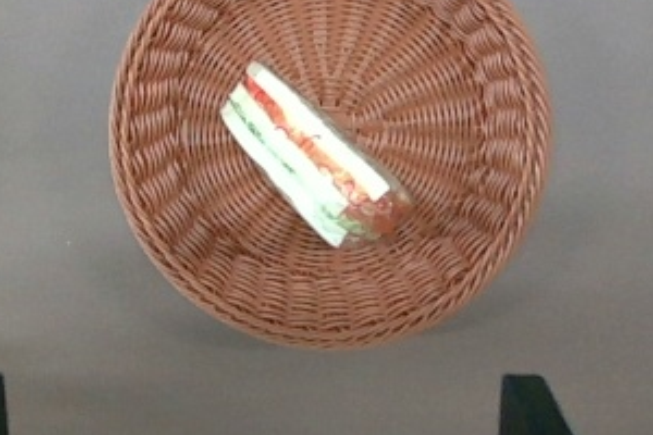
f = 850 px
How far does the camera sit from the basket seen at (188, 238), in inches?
23.3 in
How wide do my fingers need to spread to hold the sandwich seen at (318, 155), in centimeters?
5.4 cm
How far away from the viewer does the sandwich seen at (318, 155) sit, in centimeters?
52.1 cm
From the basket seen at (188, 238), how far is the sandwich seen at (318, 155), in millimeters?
132 mm
